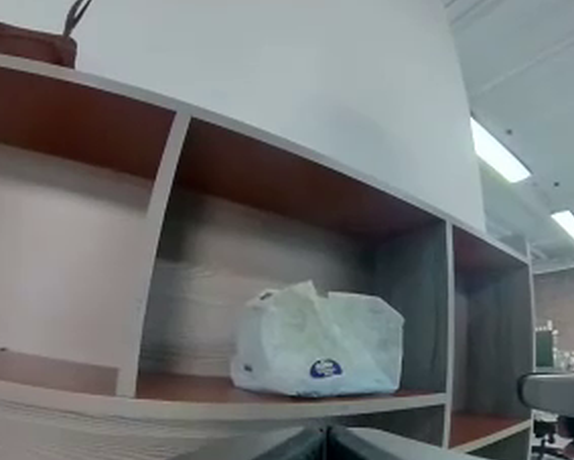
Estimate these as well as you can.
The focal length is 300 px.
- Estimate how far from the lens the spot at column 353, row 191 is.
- ~12.8 inches.
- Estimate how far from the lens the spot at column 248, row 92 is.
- ~17.6 inches.
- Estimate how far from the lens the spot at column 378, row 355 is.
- ~10.4 inches.
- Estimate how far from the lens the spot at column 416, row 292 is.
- ~14.2 inches.
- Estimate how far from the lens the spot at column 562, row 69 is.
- ~61.9 inches.
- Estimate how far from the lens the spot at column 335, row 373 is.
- ~9.5 inches.
